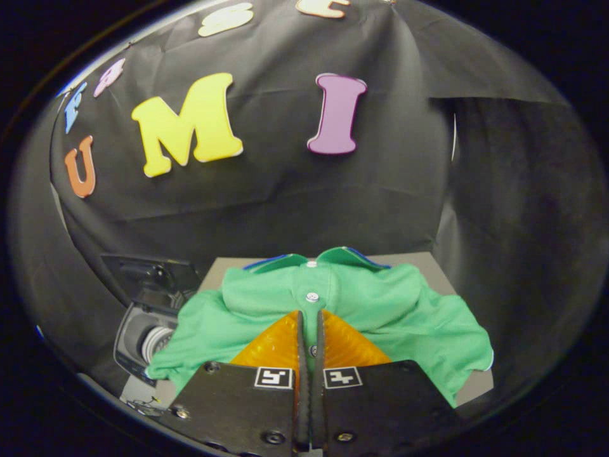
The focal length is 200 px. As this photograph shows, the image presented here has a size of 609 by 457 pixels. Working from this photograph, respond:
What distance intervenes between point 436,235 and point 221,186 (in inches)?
29.27

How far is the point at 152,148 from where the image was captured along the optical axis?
0.463m

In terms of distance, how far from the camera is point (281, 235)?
705mm

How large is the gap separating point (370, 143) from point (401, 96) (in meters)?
0.212

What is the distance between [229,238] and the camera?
696 millimetres

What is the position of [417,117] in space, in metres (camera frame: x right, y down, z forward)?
(0.323, -0.374, 0.441)

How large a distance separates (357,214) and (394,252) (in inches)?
8.40

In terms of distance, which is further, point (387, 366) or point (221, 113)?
point (221, 113)

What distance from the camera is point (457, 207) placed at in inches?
19.77

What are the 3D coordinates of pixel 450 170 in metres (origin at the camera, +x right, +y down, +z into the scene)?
(0.455, -0.212, 0.493)

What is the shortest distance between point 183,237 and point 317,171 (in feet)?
1.842

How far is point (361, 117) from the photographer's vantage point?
1.608 feet

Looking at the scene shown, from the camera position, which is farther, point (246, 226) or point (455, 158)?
point (246, 226)

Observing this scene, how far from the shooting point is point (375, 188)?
1.973 feet

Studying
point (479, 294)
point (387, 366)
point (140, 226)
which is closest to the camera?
point (387, 366)

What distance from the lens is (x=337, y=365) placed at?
0.243 feet

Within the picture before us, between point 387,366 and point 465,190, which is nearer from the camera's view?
point 387,366

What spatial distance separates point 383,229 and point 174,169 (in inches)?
28.63

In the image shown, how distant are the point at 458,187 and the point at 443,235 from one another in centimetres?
20.5

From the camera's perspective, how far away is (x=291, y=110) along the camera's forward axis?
0.472m

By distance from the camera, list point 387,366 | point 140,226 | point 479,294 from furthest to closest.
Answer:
point 140,226
point 479,294
point 387,366

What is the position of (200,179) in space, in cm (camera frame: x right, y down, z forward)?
(-32.4, -17.3, 56.2)

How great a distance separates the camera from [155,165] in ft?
1.638
